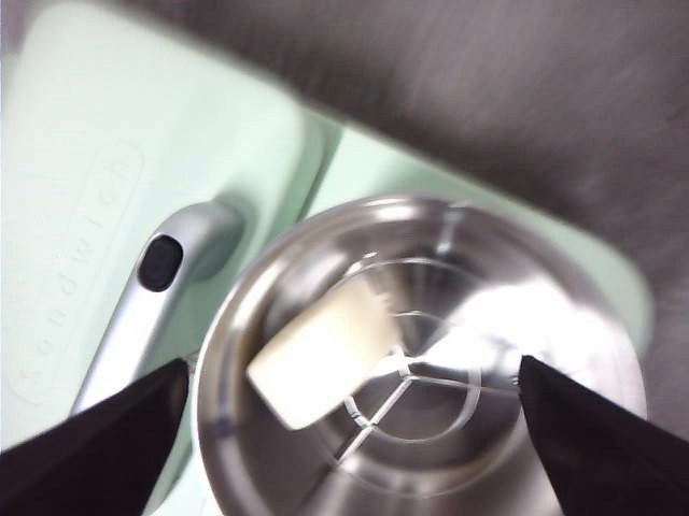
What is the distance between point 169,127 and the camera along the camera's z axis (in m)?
0.223

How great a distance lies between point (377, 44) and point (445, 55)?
41mm

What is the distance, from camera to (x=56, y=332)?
0.791ft

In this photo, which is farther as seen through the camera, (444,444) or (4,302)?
(4,302)

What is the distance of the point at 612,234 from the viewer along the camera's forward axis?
0.914 feet

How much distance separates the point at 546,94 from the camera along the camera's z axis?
28.0cm

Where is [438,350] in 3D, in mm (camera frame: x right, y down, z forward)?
(37, 41, 210)

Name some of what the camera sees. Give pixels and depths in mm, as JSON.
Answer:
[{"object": "steel pot", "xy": [581, 324], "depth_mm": 156}, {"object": "smooth loaf-shaped bun", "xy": [320, 353], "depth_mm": 182}]

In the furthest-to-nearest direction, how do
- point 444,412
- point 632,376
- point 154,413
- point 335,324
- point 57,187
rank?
1. point 57,187
2. point 444,412
3. point 335,324
4. point 632,376
5. point 154,413

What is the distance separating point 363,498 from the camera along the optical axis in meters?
0.213

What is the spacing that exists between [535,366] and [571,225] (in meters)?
0.194

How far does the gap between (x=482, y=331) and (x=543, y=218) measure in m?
0.071

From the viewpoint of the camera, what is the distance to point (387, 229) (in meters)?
0.180

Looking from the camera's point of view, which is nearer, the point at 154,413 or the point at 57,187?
the point at 154,413

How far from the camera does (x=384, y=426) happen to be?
21.9 centimetres

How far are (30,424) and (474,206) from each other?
24.6cm

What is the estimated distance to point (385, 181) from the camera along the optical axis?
22.5cm

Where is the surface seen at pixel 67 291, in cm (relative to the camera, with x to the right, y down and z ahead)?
(-14.0, 1.7, 23.8)
